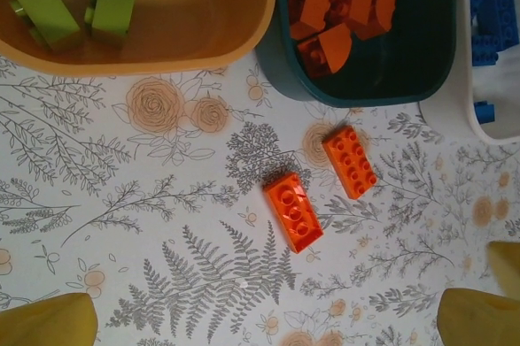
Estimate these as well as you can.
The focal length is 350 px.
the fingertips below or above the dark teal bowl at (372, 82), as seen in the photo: Below.
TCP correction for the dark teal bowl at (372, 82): Right: 10.2 cm and up: 1.4 cm.
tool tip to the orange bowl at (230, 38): 19.1 cm.
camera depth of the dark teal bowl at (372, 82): 32.1 cm.
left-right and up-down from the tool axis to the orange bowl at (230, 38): Left: 2.2 cm and up: 5.7 cm.
